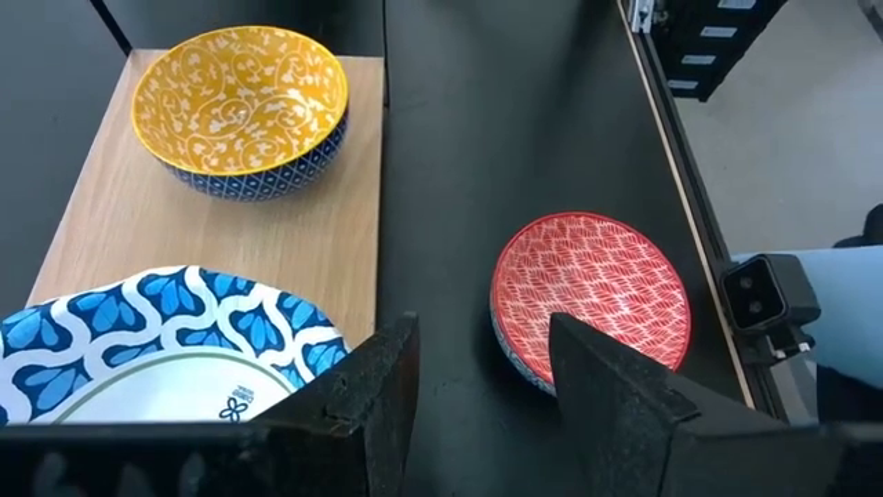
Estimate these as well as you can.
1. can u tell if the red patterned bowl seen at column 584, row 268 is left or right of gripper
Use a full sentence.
Relative to my fingers, the red patterned bowl seen at column 584, row 268 is on my right.
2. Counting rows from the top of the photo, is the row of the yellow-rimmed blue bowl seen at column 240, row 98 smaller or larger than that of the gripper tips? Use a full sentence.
The row number is smaller for the yellow-rimmed blue bowl seen at column 240, row 98.
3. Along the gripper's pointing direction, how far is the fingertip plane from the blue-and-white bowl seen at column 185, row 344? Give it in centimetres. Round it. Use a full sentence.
For the fingertips to be even with the blue-and-white bowl seen at column 185, row 344, the arm must advance 9 centimetres.
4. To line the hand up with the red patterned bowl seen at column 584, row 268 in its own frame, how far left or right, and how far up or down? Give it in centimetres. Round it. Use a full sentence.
The sideways and vertical offset from the gripper's axis to the red patterned bowl seen at column 584, row 268 is 9 centimetres right and 6 centimetres down.
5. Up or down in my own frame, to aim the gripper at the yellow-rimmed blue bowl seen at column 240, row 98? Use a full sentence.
For pointing at the yellow-rimmed blue bowl seen at column 240, row 98, the required vertical shift in the gripper's frame is up.
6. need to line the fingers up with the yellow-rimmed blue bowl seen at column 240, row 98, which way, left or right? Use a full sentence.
With respect to the fingers, the yellow-rimmed blue bowl seen at column 240, row 98 is located on the left.
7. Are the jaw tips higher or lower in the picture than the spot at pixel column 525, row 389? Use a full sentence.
In the picture, the jaw tips appear higher than the spot at pixel column 525, row 389.
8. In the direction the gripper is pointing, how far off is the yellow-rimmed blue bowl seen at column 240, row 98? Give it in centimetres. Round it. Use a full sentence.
The along-axis distance from the fingertips to the yellow-rimmed blue bowl seen at column 240, row 98 works out to 22 centimetres.
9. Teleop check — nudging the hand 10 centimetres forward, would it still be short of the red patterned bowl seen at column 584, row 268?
Yes
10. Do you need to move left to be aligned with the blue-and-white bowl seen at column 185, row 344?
Yes
